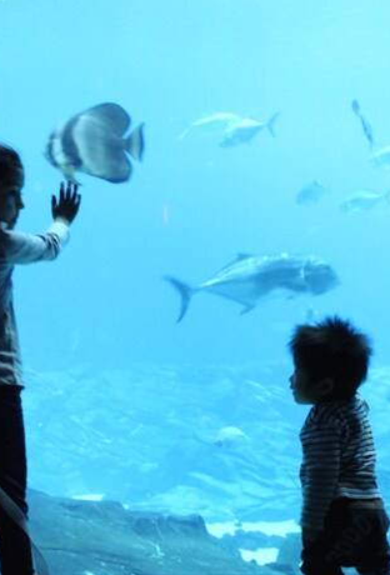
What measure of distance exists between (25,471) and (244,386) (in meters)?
23.2

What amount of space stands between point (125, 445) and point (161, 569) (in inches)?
697

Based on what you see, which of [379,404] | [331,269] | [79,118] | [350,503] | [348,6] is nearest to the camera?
[350,503]

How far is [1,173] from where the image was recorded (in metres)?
1.96

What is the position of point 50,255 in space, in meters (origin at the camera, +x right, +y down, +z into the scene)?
(-0.44, -0.10, 2.04)

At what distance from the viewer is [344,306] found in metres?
75.0

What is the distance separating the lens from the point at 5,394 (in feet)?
6.27

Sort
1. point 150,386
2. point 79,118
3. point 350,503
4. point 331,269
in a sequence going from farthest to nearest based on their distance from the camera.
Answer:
point 150,386 > point 331,269 > point 79,118 > point 350,503

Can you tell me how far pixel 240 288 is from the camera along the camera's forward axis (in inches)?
335

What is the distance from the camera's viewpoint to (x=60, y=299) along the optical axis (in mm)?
68639

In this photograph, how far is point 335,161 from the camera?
72.0 m

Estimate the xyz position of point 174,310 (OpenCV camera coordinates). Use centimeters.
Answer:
(-212, 235, 6925)

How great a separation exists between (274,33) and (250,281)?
36445 millimetres

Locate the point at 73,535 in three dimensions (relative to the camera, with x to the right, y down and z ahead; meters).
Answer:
(-1.33, 2.71, 7.38)

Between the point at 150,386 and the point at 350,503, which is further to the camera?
the point at 150,386

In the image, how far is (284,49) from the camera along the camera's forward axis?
148 feet

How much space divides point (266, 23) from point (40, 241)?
41.0 meters

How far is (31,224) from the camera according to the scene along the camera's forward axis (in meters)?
71.2

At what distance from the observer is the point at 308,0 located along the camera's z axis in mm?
35952

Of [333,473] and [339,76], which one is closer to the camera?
[333,473]

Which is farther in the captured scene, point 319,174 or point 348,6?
point 319,174

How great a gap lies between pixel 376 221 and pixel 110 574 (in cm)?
7311

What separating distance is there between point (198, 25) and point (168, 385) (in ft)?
74.8
